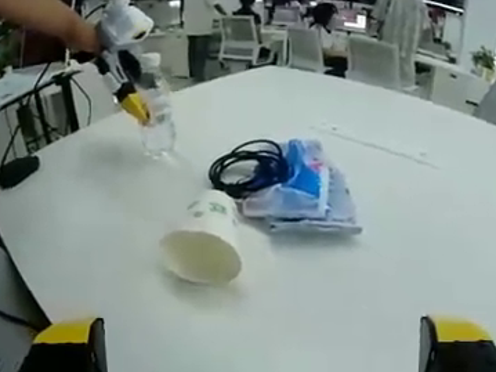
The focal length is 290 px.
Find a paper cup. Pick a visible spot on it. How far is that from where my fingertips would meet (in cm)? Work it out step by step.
Where the fingertips would meet: pixel (285, 315), depth ≈ 12.8 cm
Paper cup: pixel (202, 253), depth ≈ 25.6 cm
Forward = object depth - fingertip depth = 25.6 - 12.8 = 12.8 cm
Right of the fingertips ≈ -6.4 cm
Down from the fingertips ≈ -0.4 cm
Distance = √(forward² + right² + down²) = √(12.8² + (-6.4)² + (-0.4)²) = 14.3 cm
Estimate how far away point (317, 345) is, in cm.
22.1
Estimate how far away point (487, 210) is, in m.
0.382
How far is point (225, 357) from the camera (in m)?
0.210
